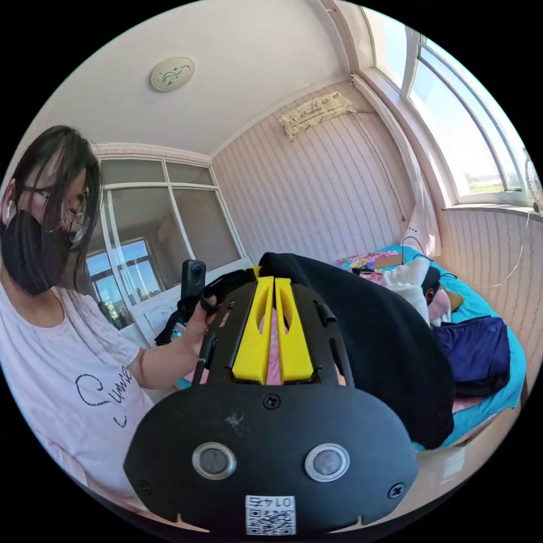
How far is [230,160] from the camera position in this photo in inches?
94.84

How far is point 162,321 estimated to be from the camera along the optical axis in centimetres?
167.8

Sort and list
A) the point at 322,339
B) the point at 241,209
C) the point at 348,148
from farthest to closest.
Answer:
the point at 241,209, the point at 348,148, the point at 322,339

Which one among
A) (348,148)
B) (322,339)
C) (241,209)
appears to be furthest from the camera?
(241,209)

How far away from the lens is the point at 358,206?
6.176 feet

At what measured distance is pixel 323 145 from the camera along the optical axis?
68.67 inches

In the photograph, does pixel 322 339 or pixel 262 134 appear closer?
pixel 322 339

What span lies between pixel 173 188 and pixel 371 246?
10.563ft

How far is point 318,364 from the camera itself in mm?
60

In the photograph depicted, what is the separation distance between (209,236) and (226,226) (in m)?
0.425

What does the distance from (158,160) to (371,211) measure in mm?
3383

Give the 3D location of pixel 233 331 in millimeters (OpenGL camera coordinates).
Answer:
(-19, -27, -75)

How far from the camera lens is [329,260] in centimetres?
226.7

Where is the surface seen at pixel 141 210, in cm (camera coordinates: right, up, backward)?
(-188.6, 97.3, -169.6)

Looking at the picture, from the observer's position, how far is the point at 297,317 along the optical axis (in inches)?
3.25

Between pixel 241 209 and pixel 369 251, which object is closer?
pixel 369 251

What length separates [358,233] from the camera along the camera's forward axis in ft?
6.583

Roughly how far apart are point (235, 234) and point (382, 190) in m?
2.505

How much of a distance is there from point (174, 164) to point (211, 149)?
0.782 meters

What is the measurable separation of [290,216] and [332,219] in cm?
64.5

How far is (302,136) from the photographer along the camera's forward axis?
1797mm

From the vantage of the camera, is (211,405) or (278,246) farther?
(278,246)

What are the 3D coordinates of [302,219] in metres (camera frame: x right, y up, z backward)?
(0.462, 0.882, -2.269)
